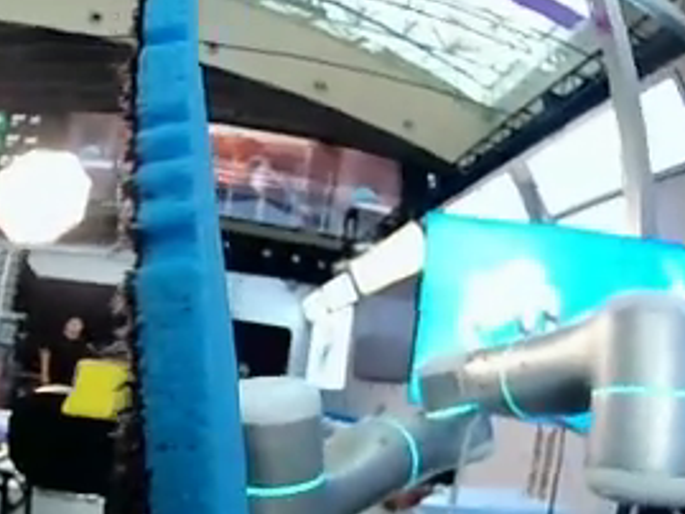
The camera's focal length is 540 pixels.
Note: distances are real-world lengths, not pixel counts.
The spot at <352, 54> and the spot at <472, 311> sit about 14.9ft from each other.
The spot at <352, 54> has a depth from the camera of 18.3ft.
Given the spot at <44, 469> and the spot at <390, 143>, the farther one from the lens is the spot at <390, 143>.
